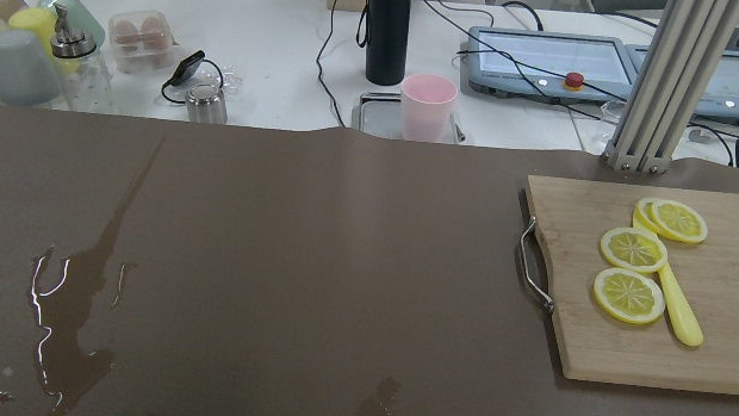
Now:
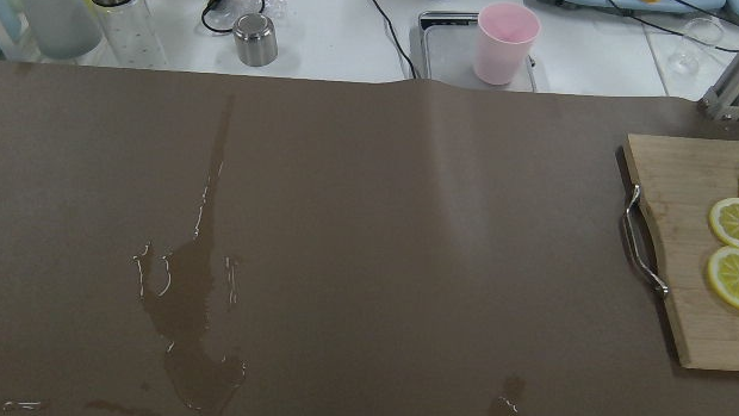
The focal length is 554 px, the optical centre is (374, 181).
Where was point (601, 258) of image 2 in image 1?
[493, 278]
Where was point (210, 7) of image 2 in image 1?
[170, 82]
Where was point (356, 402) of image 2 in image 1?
[221, 397]
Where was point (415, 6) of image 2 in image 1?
[360, 90]
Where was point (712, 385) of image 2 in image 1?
[596, 398]
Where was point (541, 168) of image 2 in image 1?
[444, 202]
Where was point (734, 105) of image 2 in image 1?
[630, 154]
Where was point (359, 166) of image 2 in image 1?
[270, 194]
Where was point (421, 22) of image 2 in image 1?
[362, 100]
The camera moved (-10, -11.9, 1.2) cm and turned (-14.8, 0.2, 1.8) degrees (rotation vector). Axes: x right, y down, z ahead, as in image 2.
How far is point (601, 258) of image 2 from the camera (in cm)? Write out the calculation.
In image 1: (493, 278)
Lens distortion: small
With the camera's turn undone = (493, 278) rotated by (14.8, -0.2, -1.8) degrees = (490, 130)
Parallax in y = 130 - 258 = -128 px
Pixels from centre = 130 - 181 = -51 px
Depth = (focal length * move down - pixels from centre * move ahead) / parallax = (554 * (-11.9) - (-51) * 1.2) / (-128) = (-6592.6 - (-61.2)) / (-128) = -6531.4 / (-128) = 51.0 cm
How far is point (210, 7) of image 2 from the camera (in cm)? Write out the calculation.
In image 1: (170, 82)
Lens distortion: small
With the camera's turn undone = (170, 82) rotated by (14.8, -0.2, -1.8) degrees = (145, -69)
Parallax in y = -69 - 7 = -76 px
Pixels from centre = -69 - 181 = -250 px
Depth = (focal length * move down - pixels from centre * move ahead) / parallax = (554 * (-11.9) - (-250) * 1.2) / (-76) = (-6592.6 - (-300)) / (-76) = -6292.6 / (-76) = 82.8 cm
